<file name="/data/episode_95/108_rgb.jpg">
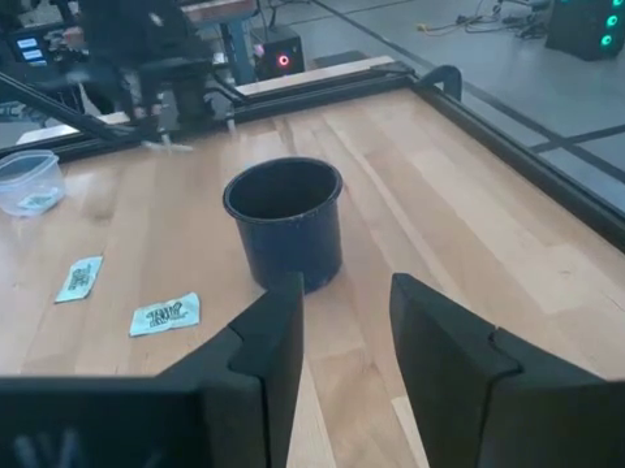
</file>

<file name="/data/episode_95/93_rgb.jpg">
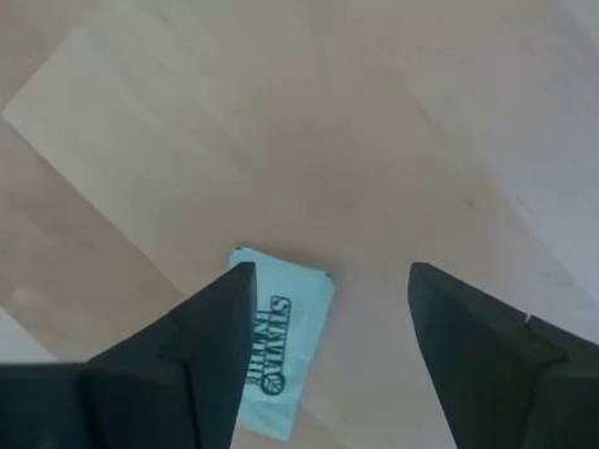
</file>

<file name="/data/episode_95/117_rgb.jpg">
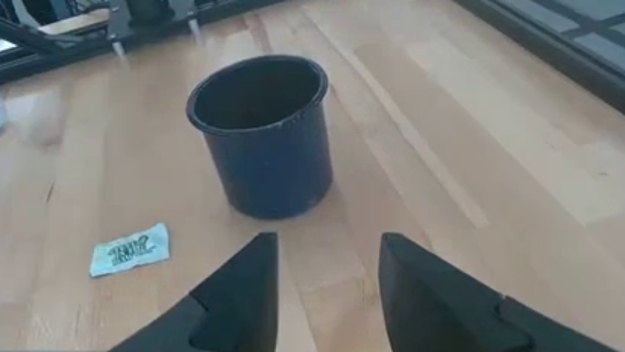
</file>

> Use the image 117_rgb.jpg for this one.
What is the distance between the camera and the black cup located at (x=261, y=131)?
I'd estimate 312 mm.
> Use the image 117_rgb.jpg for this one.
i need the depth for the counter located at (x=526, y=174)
Somewhere near 372 mm.
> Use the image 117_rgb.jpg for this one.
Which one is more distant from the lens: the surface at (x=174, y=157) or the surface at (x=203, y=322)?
It would be the surface at (x=174, y=157).
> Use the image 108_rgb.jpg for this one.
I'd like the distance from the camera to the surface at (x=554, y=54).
I'd estimate 3308 mm.
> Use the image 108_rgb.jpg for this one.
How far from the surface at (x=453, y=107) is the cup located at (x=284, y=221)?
About 414 mm apart.
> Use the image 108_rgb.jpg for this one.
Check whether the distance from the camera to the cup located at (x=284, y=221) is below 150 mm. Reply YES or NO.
NO
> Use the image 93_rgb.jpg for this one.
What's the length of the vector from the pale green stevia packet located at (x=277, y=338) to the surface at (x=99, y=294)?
Around 59 mm, point to point.
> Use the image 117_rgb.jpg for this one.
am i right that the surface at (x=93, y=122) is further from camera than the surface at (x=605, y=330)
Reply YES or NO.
YES
